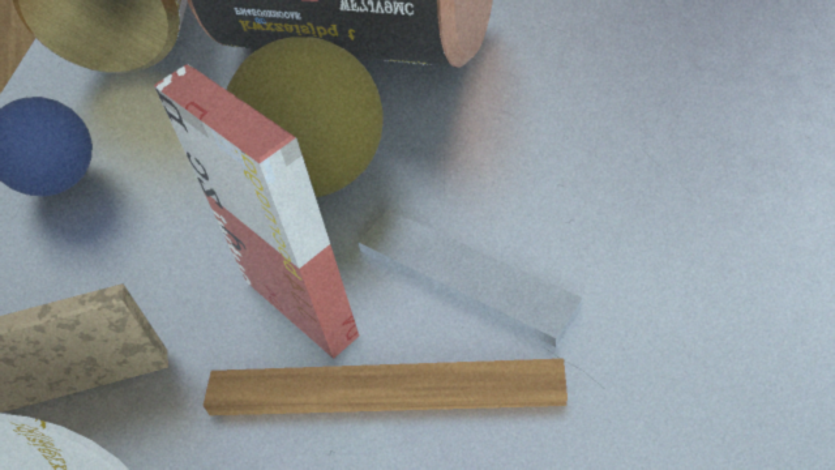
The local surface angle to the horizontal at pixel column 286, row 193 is 90°.
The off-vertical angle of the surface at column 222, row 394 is 90°.
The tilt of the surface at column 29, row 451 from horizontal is 84°.
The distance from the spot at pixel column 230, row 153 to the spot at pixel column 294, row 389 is 7.7 centimeters.
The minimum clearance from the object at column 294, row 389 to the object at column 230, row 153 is 0.6 centimeters.
